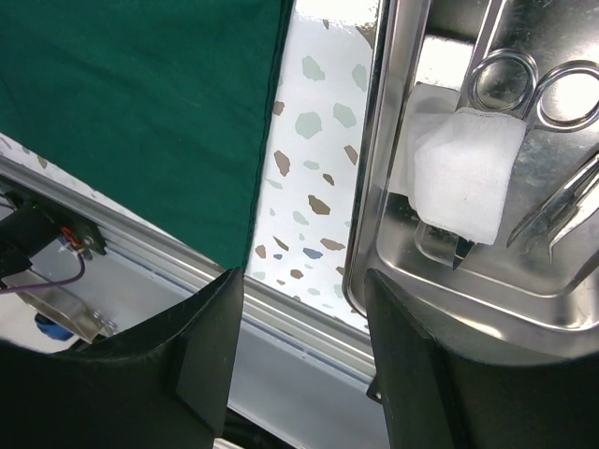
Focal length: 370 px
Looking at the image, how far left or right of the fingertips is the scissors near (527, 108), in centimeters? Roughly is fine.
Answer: 10 to the right
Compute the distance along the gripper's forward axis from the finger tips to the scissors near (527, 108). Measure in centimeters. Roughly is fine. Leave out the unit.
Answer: 6
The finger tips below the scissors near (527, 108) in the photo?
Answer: yes
